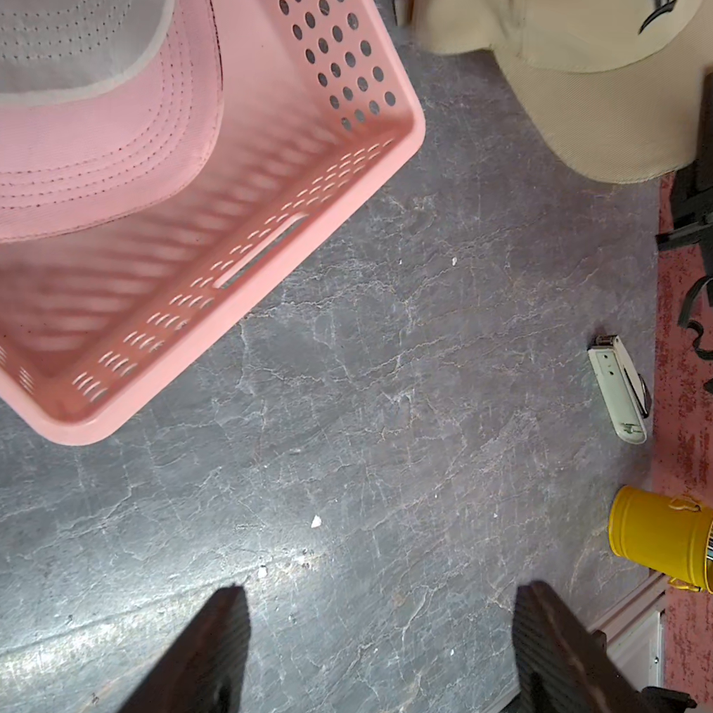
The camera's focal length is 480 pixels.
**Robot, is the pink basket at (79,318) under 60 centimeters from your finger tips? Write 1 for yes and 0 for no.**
1

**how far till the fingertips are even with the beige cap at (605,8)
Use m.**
~0.308 meters

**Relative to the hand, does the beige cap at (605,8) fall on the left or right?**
right

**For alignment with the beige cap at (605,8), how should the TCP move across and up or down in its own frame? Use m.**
0.148 meters to the right and 0.128 meters up

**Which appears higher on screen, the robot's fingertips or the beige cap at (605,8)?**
the beige cap at (605,8)

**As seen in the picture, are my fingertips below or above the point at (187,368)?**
below

